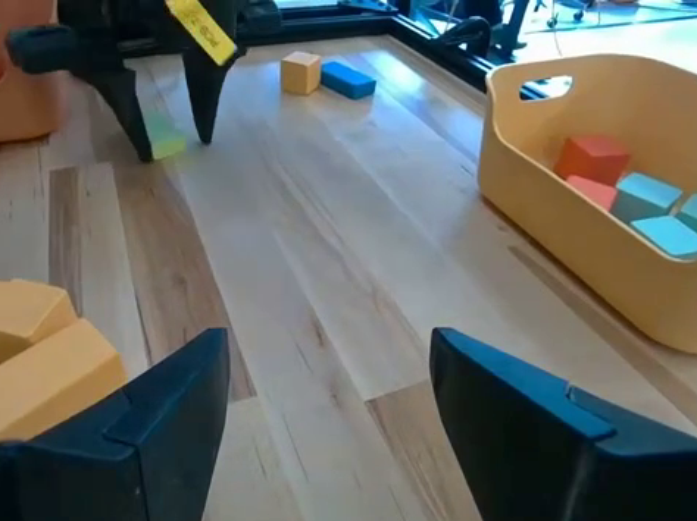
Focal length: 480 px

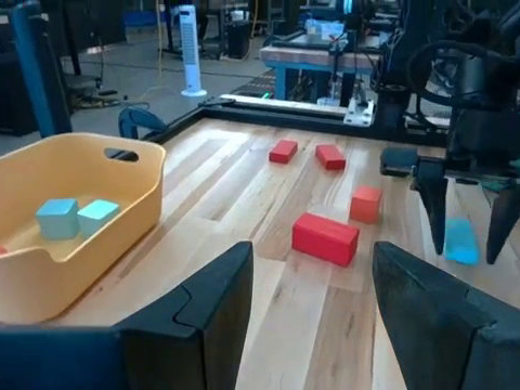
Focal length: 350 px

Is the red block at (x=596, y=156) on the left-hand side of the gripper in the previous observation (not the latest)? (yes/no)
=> No
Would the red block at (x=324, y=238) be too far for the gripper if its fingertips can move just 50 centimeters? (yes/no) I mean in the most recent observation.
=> No
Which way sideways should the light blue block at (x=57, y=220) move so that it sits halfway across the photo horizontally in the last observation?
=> Right
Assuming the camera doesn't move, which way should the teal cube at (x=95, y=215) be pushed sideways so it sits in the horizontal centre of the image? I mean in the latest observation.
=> Right
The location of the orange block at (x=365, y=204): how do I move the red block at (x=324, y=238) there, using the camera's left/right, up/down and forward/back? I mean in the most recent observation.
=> 5.3 centimeters right, 3.2 centimeters up, 6.3 centimeters forward
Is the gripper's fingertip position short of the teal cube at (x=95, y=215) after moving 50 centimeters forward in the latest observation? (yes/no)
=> No
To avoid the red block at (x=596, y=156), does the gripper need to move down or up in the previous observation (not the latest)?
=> Down
